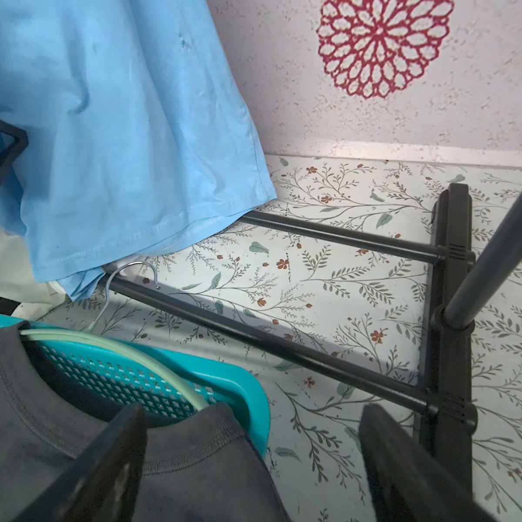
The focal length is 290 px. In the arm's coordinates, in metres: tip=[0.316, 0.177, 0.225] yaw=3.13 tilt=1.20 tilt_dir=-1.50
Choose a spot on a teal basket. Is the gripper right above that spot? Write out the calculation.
Teal basket: pixel (116, 377)
Going straight down, the gripper lands at: (303, 493)
Error right in the image ≈ -0.148 m
Error up in the image ≈ 0.068 m
Image right, in the arm's axes = (cos(yaw), sin(yaw)) = (cos(3.13), sin(3.13)) = (-1.000, 0.012)
Image up, in the arm's axes = (-sin(yaw), cos(yaw)) = (-0.012, -1.000)
Move = error right × image right + error up × image up = -0.148 × (-1.000, 0.012) + 0.068 × (-0.012, -1.000) = (0.147, -0.070) m
Goal = tip + move = (0.316, 0.177) + (0.147, -0.070) = (0.463, 0.107) m
Distance to move = √(0.147² + (-0.070)²) = 0.163 m
Lined up (within 0.02 m)? 0.163 ≥ 0.02, so no
